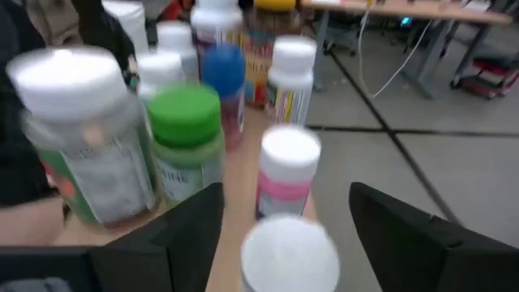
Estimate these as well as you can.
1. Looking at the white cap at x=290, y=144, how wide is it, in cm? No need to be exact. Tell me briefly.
Measured across, the white cap at x=290, y=144 comes to 3 cm.
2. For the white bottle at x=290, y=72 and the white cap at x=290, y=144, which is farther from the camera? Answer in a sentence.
Of the white bottle at x=290, y=72 and the white cap at x=290, y=144, the one farther from the camera is the white bottle.
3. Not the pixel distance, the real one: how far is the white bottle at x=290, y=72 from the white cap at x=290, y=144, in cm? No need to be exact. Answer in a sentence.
The white cap at x=290, y=144 lies at a distance from the white bottle at x=290, y=72 of about 12 cm.
